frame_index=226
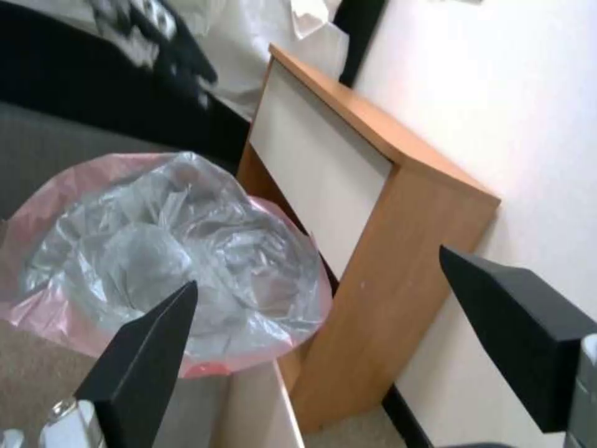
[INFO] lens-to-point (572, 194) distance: 49 cm
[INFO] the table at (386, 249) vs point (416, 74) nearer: The table at (386, 249)
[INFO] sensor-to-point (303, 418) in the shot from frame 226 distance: 57 cm
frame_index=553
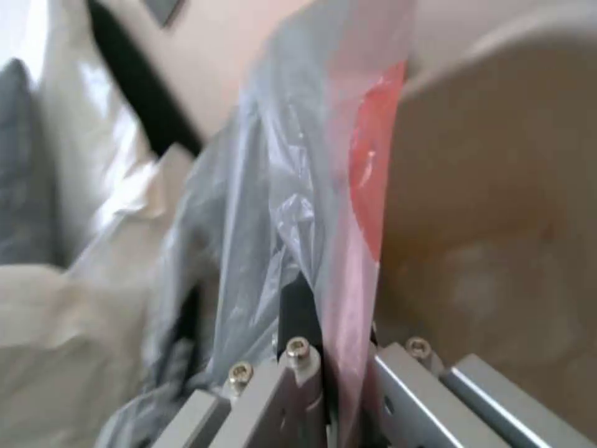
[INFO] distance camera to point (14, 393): 33 cm
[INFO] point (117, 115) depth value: 65 cm
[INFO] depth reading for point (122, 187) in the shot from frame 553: 61 cm
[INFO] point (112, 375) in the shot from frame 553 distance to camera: 43 cm
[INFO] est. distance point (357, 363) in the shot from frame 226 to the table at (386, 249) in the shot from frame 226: 22 cm
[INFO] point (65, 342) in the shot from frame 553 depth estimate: 37 cm
